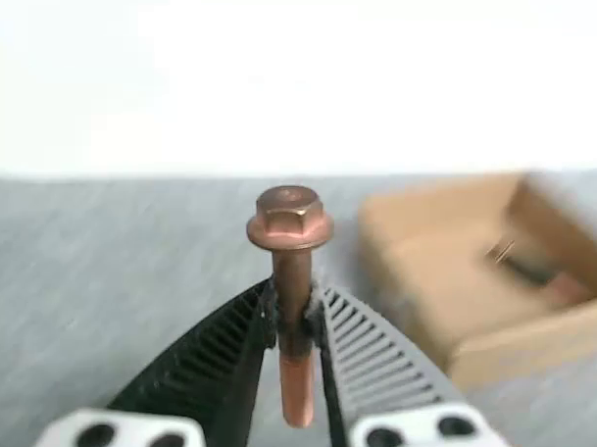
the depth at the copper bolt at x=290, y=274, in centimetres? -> 11.3 centimetres
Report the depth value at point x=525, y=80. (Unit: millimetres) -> 432 millimetres
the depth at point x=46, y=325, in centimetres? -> 34.2 centimetres
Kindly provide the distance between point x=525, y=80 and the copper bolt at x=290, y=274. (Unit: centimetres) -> 41.7 centimetres
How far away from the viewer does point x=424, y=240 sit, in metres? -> 0.410 metres
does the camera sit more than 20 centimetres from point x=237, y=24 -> Yes
